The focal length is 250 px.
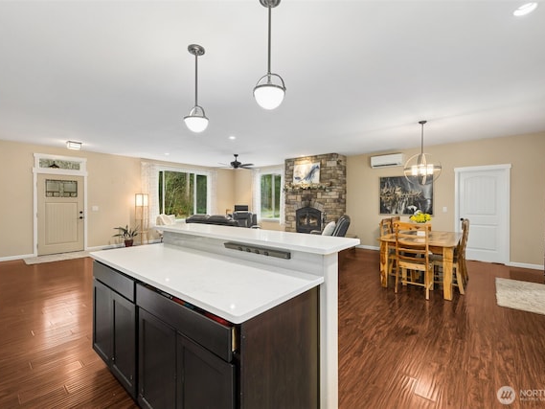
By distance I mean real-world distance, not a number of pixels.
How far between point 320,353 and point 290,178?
6.47 metres

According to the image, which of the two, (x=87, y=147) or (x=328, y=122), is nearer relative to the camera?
(x=328, y=122)

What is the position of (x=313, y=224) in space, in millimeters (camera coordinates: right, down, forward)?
(1175, 568, 7140)

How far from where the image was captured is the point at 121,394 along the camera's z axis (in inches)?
70.8

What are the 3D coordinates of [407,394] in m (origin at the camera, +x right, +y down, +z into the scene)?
(0.93, 1.30, 1.71)

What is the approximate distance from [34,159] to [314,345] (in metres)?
7.37

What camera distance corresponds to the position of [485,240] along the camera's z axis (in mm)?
5203

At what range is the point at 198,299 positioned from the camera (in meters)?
1.14

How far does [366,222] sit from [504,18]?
5440 millimetres

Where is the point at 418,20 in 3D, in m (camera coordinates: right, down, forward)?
(1.04, -1.32, 1.78)

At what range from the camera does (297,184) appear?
24.1 feet

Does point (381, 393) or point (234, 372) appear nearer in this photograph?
point (234, 372)

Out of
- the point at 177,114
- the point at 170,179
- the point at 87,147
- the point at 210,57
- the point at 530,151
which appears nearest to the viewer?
the point at 210,57

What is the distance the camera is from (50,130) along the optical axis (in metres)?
4.70

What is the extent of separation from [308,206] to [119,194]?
5364mm

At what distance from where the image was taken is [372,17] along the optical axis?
5.82ft

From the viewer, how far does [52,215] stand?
6.09 meters

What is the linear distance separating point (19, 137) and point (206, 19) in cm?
573

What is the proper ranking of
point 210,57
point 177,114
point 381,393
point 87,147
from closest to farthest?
point 381,393
point 210,57
point 177,114
point 87,147

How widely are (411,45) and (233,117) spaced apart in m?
2.59

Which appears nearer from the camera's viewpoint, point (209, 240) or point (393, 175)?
point (209, 240)

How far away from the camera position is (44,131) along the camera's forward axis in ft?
15.6

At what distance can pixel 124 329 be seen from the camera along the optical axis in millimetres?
1669
